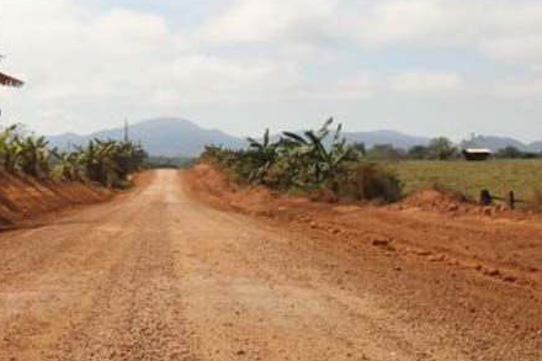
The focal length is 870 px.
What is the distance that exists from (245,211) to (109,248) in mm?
18958

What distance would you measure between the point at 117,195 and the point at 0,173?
69.7 ft

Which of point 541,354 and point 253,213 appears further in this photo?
point 253,213

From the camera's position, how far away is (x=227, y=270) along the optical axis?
13.0 m

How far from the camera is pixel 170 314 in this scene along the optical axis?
365 inches

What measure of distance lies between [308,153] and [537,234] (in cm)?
1959

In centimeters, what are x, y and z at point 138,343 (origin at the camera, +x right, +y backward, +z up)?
(-119, -784, -145)

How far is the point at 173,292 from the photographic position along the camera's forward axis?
35.3 ft

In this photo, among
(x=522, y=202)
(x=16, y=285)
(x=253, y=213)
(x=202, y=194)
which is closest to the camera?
(x=16, y=285)

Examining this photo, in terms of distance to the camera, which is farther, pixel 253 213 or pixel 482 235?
pixel 253 213

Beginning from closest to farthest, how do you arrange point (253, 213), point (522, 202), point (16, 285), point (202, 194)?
point (16, 285)
point (522, 202)
point (253, 213)
point (202, 194)

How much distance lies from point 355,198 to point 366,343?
86.4 feet

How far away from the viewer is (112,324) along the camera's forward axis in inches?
342

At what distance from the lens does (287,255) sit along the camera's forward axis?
15.6m

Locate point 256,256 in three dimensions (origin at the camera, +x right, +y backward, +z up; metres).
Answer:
(-0.25, -15.08, -1.30)

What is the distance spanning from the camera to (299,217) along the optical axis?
2995 cm

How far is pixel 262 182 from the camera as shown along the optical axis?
45.4 m

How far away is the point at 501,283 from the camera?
13353 mm

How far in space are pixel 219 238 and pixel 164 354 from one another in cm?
1125

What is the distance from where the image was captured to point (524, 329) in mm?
9166

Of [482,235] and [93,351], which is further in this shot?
[482,235]

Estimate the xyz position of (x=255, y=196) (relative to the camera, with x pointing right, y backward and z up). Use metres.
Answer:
(-0.76, -41.80, -0.75)

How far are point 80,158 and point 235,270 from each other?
194 ft
